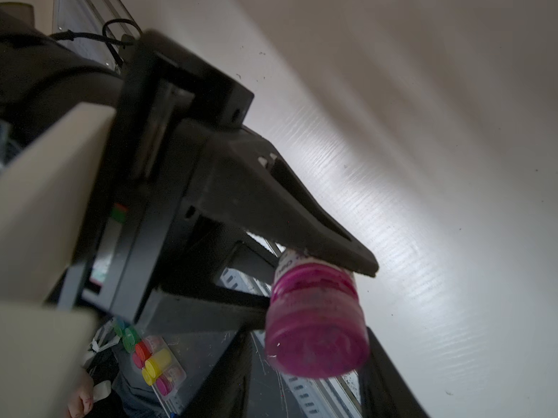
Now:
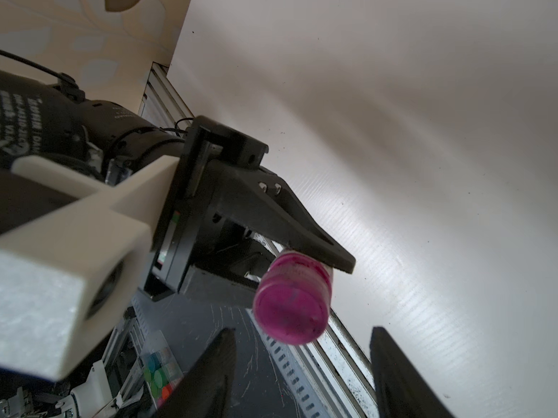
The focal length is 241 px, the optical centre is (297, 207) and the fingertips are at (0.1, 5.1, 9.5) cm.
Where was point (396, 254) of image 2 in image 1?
[412, 239]
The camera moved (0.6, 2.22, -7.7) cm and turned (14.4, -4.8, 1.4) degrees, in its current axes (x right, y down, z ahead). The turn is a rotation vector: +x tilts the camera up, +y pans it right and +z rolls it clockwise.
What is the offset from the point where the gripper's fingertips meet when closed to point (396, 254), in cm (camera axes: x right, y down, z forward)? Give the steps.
In image 1: (412, 239)
Lens distortion: small
Without the rotation = (412, 239) rotated by (-14.4, 4.8, -1.4) degrees = (449, 304)
Disparity in x = 449 - 396 = 53 px
Pixels from centre = 449 - 297 = 152 px
Depth = (focal length * move right - pixels from centre * move ahead) / disparity = (241 * 0.6 - 152 * (-7.7)) / 53 = (144.6 - (-1170.4)) / 53 = 1315 / 53 = 24.8 cm
Right of the camera ~ 10.2 cm
Down from the camera ~ 4.5 cm
From the fingertips = (right, down, depth) - fingertips = (10.2, 4.5, 24.8) - (0.1, 5.1, 9.5) = (10.1, -0.6, 15.3) cm
Would closing now pinch that exact spot? no
